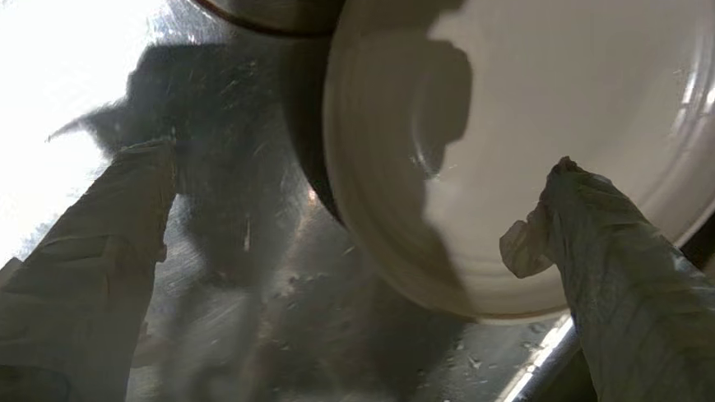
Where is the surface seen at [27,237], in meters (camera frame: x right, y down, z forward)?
(-0.128, 0.014, 0.195)

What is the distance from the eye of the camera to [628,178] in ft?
0.855

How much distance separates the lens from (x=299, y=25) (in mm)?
203

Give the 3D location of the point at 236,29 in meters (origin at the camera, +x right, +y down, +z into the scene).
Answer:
(-0.046, -0.065, 0.196)

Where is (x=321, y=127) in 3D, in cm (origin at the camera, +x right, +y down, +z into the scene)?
(-1.5, -3.1, 21.9)

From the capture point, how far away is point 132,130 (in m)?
0.195

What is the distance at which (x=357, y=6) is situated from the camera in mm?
190

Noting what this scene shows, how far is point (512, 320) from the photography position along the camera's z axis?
25.3cm

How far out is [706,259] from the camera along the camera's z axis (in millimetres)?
263

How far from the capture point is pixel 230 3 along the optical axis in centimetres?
19.2

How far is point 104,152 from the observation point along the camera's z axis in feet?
0.634

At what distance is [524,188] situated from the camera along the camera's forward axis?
0.250 metres
